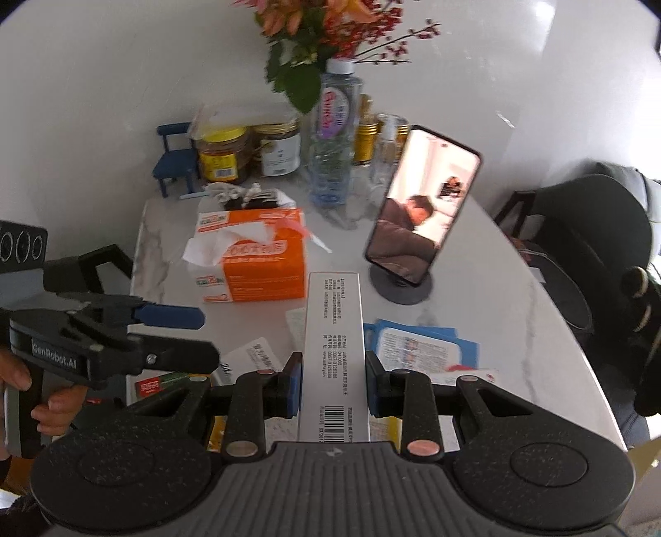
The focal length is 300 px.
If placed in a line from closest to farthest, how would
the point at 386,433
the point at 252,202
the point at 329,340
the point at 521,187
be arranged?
the point at 329,340
the point at 386,433
the point at 252,202
the point at 521,187

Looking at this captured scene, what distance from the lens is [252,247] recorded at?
0.32 metres

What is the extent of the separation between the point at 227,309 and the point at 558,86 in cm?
93.8

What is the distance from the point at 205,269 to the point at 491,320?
356 mm

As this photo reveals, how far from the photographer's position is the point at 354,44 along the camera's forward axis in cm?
29.2

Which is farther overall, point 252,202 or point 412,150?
point 252,202

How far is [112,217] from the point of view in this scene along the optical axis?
51.2 centimetres

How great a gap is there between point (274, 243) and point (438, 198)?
0.571ft

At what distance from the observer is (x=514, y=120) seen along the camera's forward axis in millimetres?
613

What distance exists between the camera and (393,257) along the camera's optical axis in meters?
0.34

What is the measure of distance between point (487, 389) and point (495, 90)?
0.73 meters

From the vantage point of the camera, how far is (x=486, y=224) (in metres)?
0.50

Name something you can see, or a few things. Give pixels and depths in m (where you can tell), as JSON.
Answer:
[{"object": "orange tissue box", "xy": [256, 252], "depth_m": 0.316}, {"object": "marble table", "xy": [488, 264], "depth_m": 0.435}, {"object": "small blue chair", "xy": [174, 159], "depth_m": 0.440}, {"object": "water bottle", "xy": [333, 136]}]

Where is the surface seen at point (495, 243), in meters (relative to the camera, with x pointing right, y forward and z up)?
(0.269, 0.468, 0.069)

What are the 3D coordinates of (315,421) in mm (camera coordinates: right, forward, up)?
(-7, 110, -52)

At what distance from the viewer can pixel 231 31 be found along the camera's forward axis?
337 mm

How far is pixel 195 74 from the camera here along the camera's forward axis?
0.38 m

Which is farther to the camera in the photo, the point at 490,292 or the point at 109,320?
the point at 490,292
